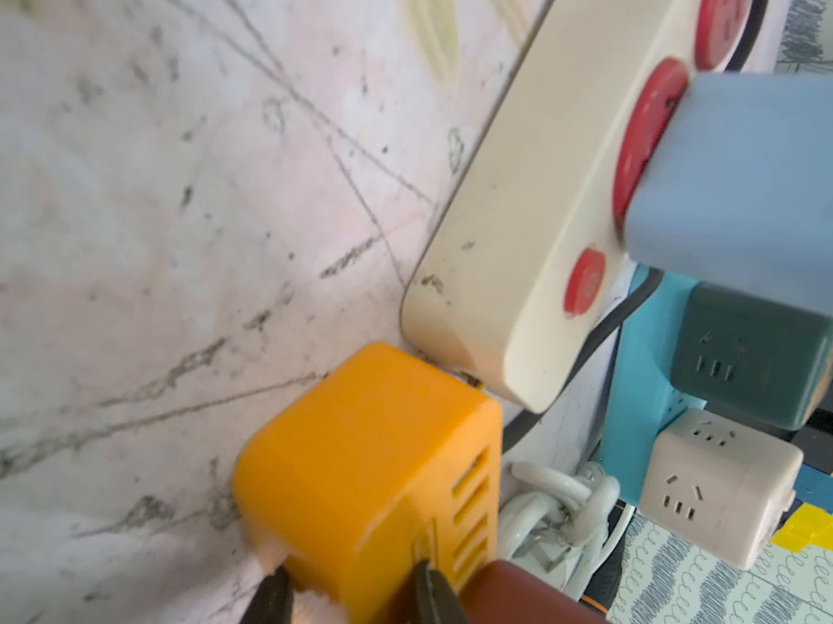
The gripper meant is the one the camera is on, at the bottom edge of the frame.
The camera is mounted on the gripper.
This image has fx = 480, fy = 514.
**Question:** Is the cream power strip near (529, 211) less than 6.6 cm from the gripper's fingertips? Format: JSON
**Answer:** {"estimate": false}

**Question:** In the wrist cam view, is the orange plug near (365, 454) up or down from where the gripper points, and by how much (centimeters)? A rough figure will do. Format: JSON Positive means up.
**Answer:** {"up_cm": 3}

